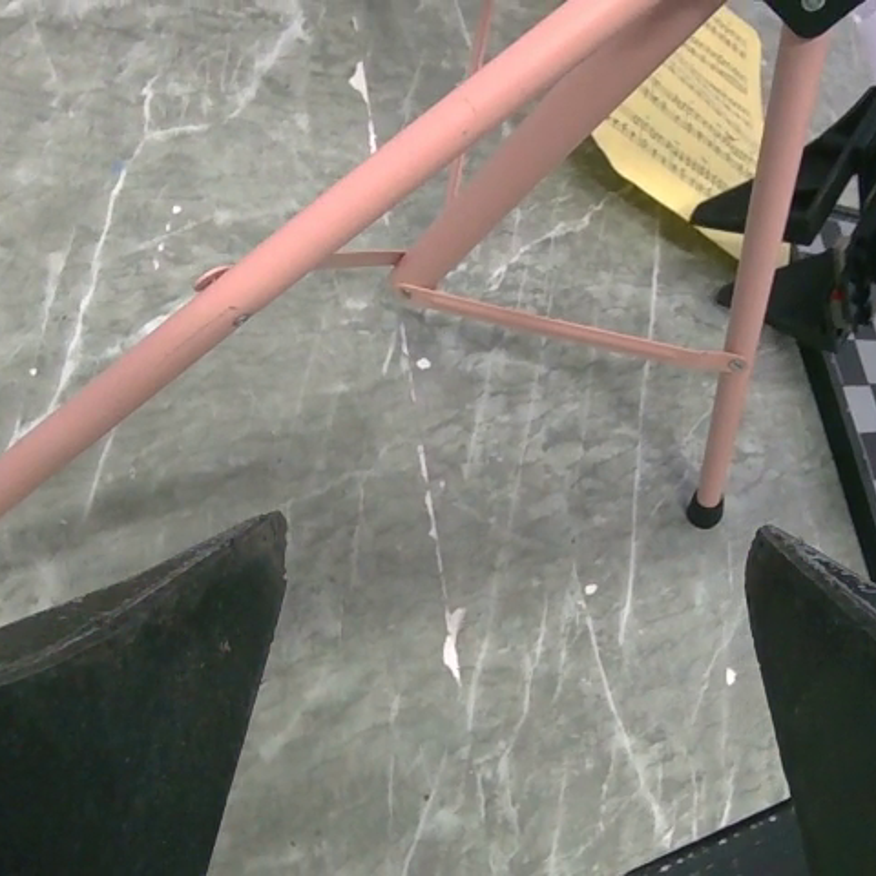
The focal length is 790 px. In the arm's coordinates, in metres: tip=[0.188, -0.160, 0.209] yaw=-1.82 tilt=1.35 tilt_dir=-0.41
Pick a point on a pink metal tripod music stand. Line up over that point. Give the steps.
Pink metal tripod music stand: at (599, 44)
Spot straight below the gripper: (218, 656)
Error right in the picture ≈ 0.008 m
Error up in the picture ≈ 0.119 m
Picture right, in the arm's axes = (cos(yaw), sin(yaw)) = (cos(-1.82), sin(-1.82)) = (-0.247, -0.969)
Picture up, in the arm's axes = (-sin(yaw), cos(yaw)) = (0.969, -0.247)
Move = error right · picture right + error up · picture up = 0.008 · (-0.247, -0.969) + 0.119 · (0.969, -0.247) = (0.113, -0.037) m
Goal = tip + move = (0.188, -0.160) + (0.113, -0.037) = (0.301, -0.197) m
Length of the move = √(0.113² + (-0.037)²) = 0.119 m
Already lined up (within 0.02 m)? 0.119 ≥ 0.02, so no
